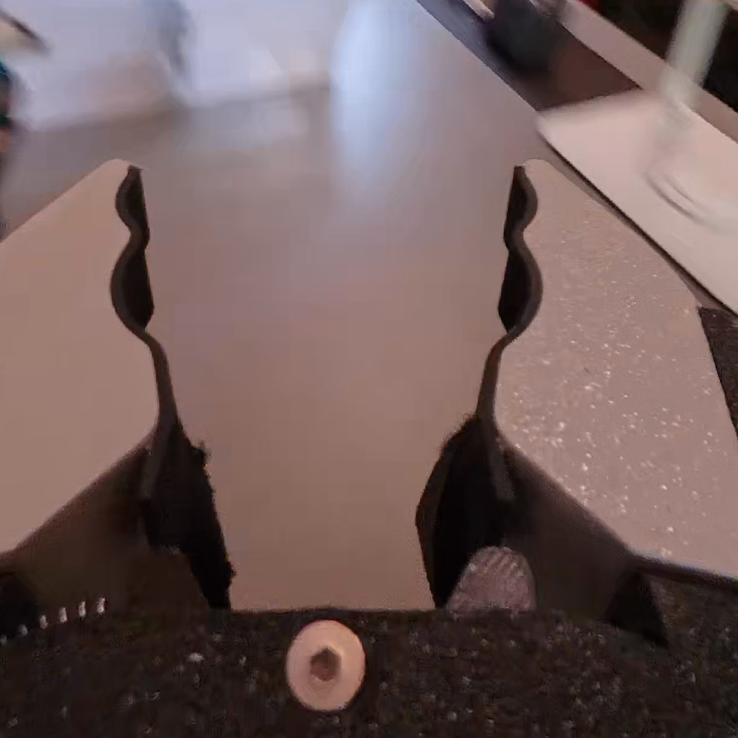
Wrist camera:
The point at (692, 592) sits 67mm from the camera.
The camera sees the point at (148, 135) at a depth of 456mm.
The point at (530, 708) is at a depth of 56mm.
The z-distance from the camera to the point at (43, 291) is 89mm.
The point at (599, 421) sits 79mm from the camera.
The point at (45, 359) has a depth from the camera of 81mm.
